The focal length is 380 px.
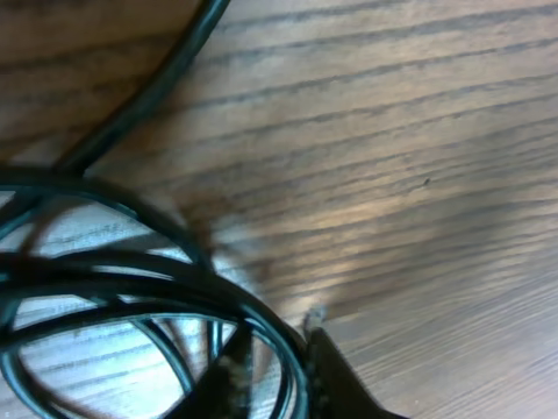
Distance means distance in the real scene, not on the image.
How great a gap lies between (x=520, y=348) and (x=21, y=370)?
10.32 inches

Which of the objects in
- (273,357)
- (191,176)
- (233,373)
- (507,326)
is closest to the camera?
(233,373)

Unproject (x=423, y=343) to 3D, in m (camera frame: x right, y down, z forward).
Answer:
(0.071, 0.066, 0.183)

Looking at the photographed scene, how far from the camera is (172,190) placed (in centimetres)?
9.4

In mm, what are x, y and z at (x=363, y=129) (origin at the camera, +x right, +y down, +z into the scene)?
(23, -22, 105)

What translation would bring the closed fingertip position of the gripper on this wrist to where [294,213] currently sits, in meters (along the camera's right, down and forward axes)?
(0.004, -0.033, 0.016)

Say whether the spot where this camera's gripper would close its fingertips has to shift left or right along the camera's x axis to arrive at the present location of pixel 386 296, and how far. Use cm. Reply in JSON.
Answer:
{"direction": "right", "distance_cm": 4.2}

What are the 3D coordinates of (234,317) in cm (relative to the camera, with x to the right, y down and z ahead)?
(-1.3, 3.1, 10.9)

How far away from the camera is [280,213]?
10.9 centimetres

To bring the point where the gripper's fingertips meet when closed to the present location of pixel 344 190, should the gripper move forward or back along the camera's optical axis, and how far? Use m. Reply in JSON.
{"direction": "forward", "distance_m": 0.019}

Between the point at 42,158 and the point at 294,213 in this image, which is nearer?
the point at 42,158

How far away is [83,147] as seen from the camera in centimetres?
8.0

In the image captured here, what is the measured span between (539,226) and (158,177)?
16.5 centimetres

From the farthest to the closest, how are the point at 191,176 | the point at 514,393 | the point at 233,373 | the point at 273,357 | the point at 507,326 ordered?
the point at 514,393
the point at 507,326
the point at 273,357
the point at 191,176
the point at 233,373

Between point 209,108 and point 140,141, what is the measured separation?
0.02 metres

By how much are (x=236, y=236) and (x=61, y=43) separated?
6.1cm

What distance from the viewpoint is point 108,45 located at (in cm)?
7.3

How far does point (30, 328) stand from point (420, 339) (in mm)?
158

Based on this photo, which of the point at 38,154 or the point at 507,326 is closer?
the point at 38,154

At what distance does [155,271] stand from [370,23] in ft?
0.27

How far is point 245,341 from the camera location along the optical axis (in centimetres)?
8.7

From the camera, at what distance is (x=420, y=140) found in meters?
0.11

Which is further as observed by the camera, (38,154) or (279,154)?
(279,154)

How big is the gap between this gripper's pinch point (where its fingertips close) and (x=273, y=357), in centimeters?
5.4

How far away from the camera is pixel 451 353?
20.0cm

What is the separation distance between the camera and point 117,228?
0.305 feet

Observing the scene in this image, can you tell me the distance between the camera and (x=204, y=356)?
0.420 ft
